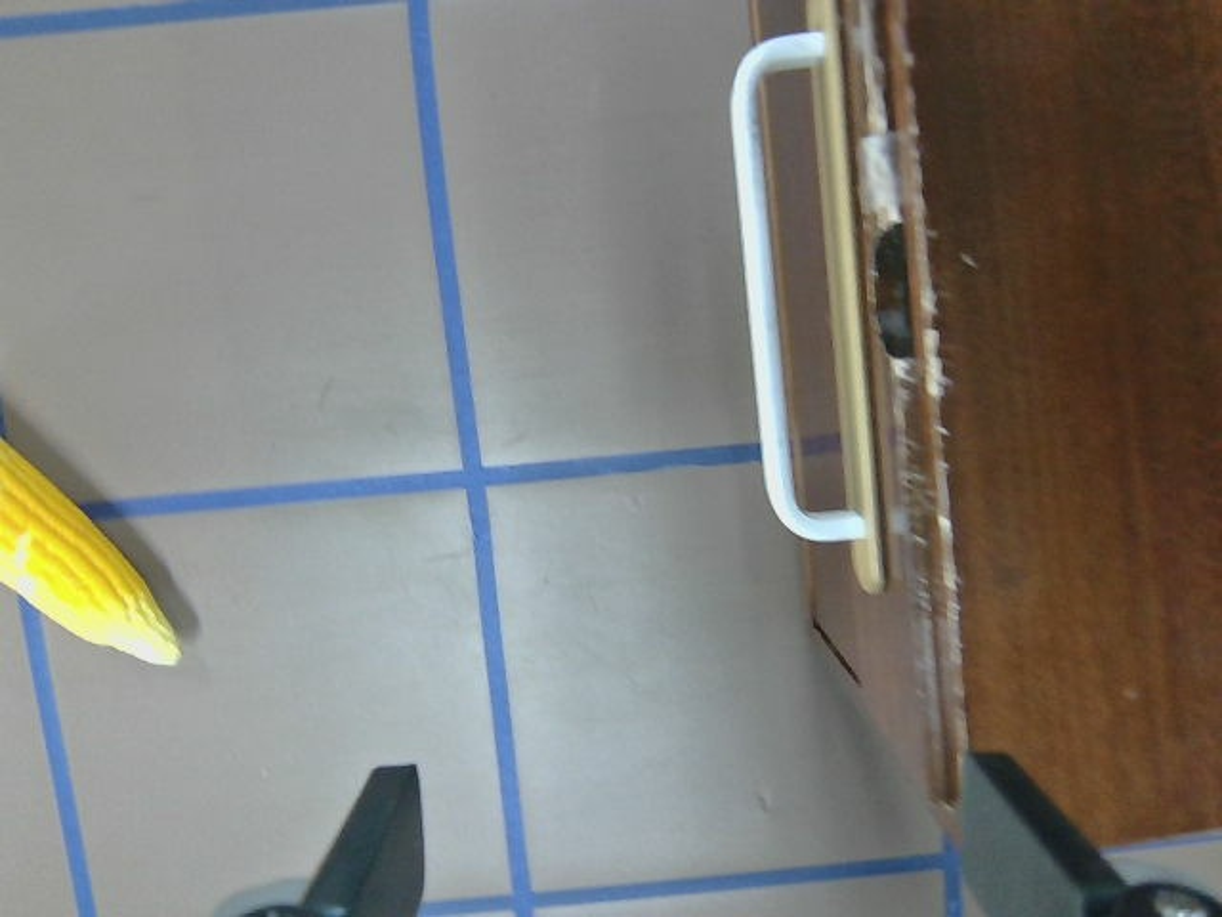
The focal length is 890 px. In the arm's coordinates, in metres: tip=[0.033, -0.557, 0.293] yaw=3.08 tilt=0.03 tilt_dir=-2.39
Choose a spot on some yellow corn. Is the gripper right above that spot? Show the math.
Yellow corn: at (69, 564)
Going straight down, the gripper lands at: (631, 520)
Offset right in the image: about -0.272 m
Offset up in the image: about -0.009 m
Image right, in the arm's axes = (cos(yaw), sin(yaw)) = (cos(3.08), sin(3.08)) = (-0.998, 0.062)
Image up, in the arm's axes = (-sin(yaw), cos(yaw)) = (-0.062, -0.998)
Move = offset right * image right + offset up * image up = -0.272 * (-0.998, 0.062) + (-0.009) * (-0.062, -0.998) = (0.272, -0.008) m
Goal = tip + move = (0.033, -0.557) + (0.272, -0.008) = (0.305, -0.565) m
Distance to move = sqrt(0.272^2 + (-0.008)^2) = 0.272 m
Lined up (within 0.02 m)? 0.272 >= 0.02, so no
